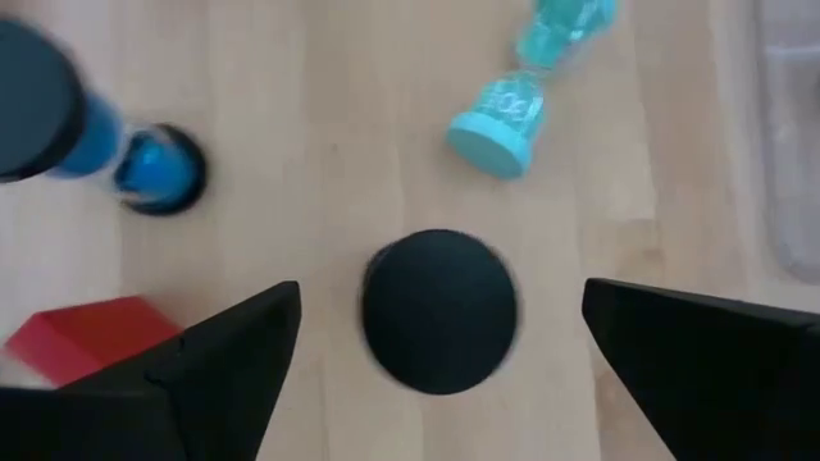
<question>Which way in the image, up or down, should the robot move the black top cap near (x=41, y=87) to put it at the dark round cylinder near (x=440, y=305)?</question>
<answer>down</answer>
<question>If the robot picked up the dark round cylinder, would it need to carry it left or right to reach the black top cap near (x=41, y=87)?</question>
<answer>left</answer>
